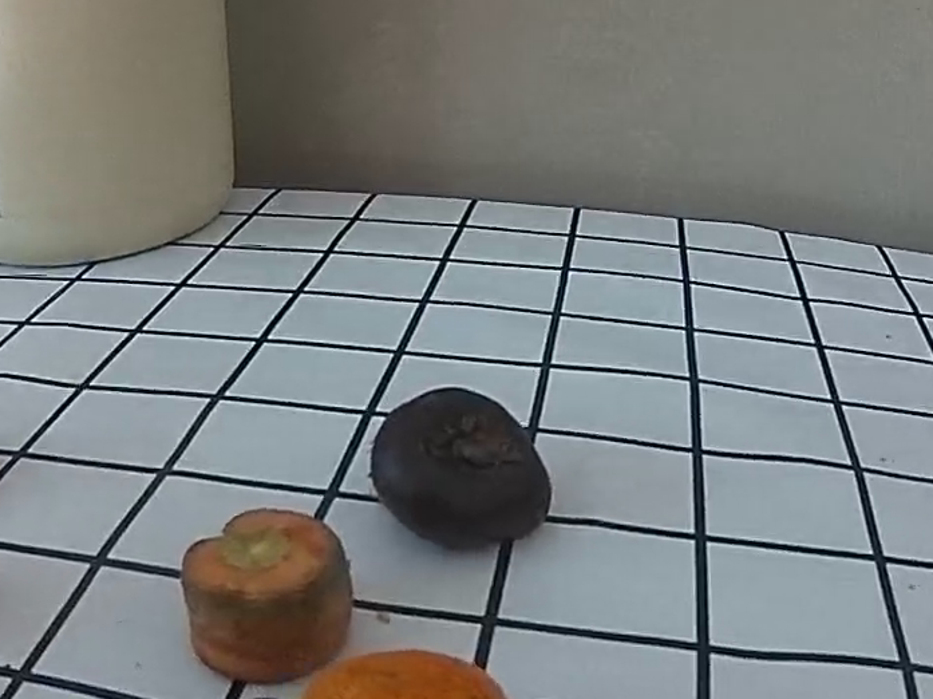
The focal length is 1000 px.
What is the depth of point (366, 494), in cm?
26.0
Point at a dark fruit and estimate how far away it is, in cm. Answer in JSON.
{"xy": [458, 470], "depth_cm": 23.2}
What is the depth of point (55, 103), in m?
0.351
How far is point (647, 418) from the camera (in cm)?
29.1
